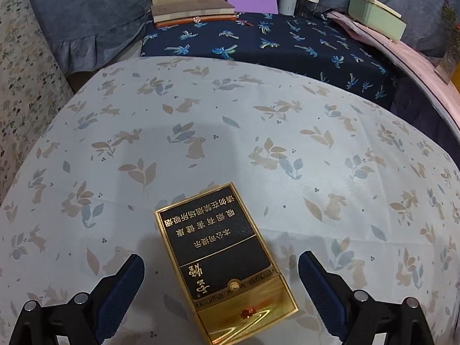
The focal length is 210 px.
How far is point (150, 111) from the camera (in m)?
0.189
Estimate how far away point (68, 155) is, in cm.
16.6
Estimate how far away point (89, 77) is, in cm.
50.5
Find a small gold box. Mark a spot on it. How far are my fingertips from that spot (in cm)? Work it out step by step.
Where the fingertips would meet: pixel (219, 249), depth ~ 13.1 cm
Small gold box: pixel (236, 292), depth ~ 10.5 cm
Ahead = object depth - fingertip depth = 10.5 - 13.1 = -2.6 cm
Right of the fingertips ~ 1.0 cm
Down from the fingertips ~ 1.8 cm
Straight-line distance = sqrt(ahead**2 + right**2 + down**2) = sqrt((-2.6)**2 + 1.0**2 + 1.8**2) = 3.3 cm
